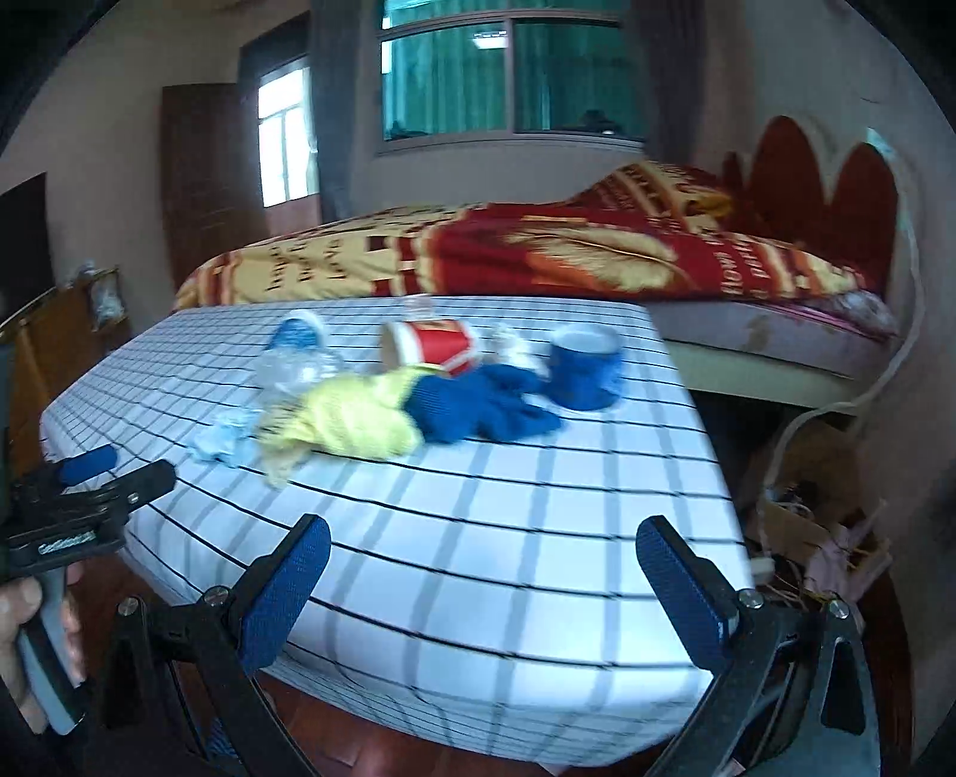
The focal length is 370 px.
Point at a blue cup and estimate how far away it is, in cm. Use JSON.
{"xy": [585, 363], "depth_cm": 27.9}
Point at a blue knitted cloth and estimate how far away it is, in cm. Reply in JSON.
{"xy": [479, 403], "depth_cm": 25.9}
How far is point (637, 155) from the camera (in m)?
1.503
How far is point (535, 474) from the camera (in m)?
0.240
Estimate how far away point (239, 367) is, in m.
0.424
